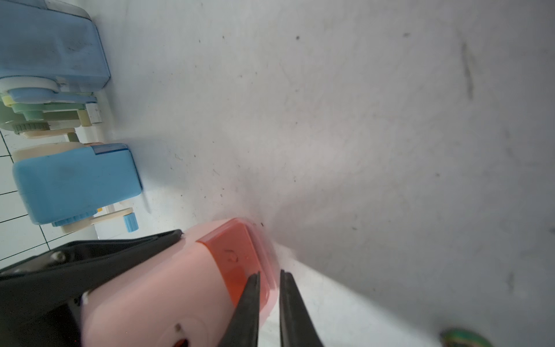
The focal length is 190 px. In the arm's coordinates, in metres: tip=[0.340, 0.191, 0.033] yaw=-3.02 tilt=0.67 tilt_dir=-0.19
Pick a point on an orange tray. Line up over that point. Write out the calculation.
Orange tray: pixel (237, 255)
Where the gripper would land: (292, 261)
Offset right in the image ≈ -0.023 m
Offset up in the image ≈ 0.005 m
Image right, in the arm's axes = (cos(yaw), sin(yaw)) = (cos(-3.02), sin(-3.02)) = (-0.993, -0.121)
Image up, in the arm's axes = (-sin(yaw), cos(yaw)) = (0.121, -0.993)
Move = offset right · image right + offset up · image up = -0.023 · (-0.993, -0.121) + 0.005 · (0.121, -0.993) = (0.023, -0.002) m
New position = tip + move = (0.340, 0.191) + (0.023, -0.002) = (0.363, 0.189) m
Distance to move = √(0.023² + (-0.002)²) = 0.023 m
Lined up already (within 0.02 m)? 0.023 ≥ 0.02, so no
